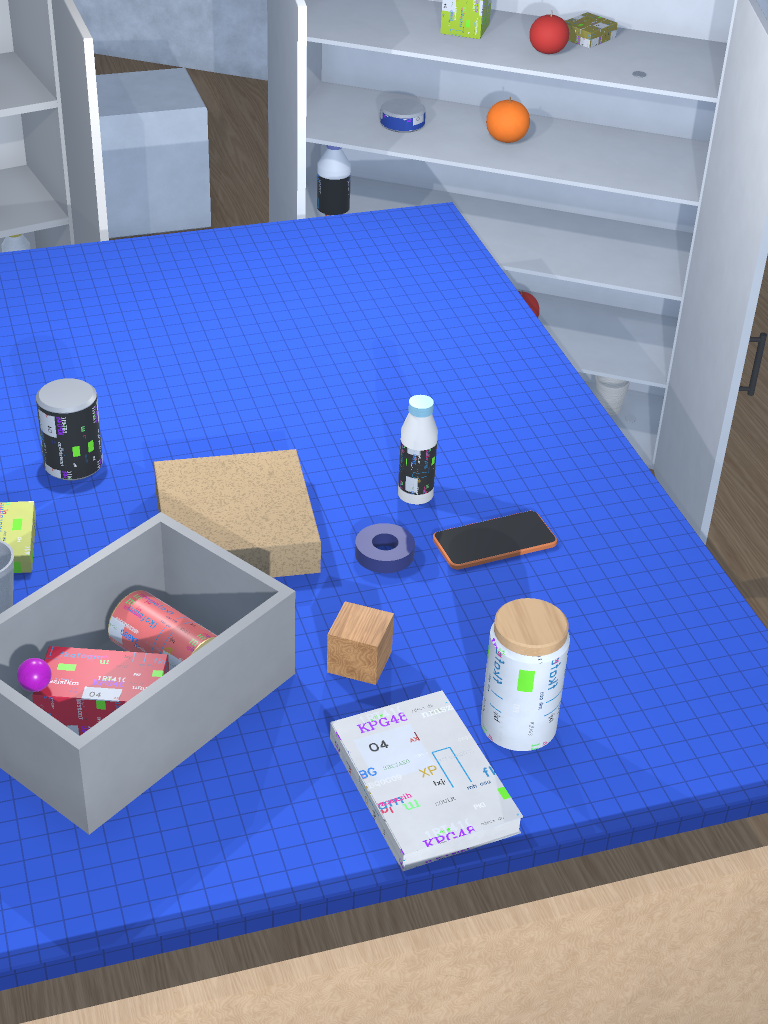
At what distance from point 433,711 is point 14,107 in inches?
61.29

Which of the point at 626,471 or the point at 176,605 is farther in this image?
the point at 626,471

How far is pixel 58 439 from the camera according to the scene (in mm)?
1920

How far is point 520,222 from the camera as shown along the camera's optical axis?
10.084ft

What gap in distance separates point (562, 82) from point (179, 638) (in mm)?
1716

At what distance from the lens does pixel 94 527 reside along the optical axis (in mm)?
1892

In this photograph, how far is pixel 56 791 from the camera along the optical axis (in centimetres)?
152.0

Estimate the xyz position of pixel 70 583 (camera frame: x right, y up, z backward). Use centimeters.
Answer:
(-32.9, -7.5, -163.6)

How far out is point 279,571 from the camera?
71.89 inches

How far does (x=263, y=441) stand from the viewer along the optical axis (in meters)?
2.045

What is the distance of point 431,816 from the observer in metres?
1.521

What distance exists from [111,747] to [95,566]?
24.4 cm

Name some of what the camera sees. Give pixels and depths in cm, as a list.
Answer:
- box (245, 507): 185.5 cm
- can (69, 429): 191.1 cm

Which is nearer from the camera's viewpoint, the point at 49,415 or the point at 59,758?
the point at 59,758

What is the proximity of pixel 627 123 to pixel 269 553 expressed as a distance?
1529 millimetres

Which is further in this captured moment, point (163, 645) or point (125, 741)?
point (163, 645)

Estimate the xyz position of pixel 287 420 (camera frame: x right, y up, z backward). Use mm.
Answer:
(-129, 122, -2085)

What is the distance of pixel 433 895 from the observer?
2.261m
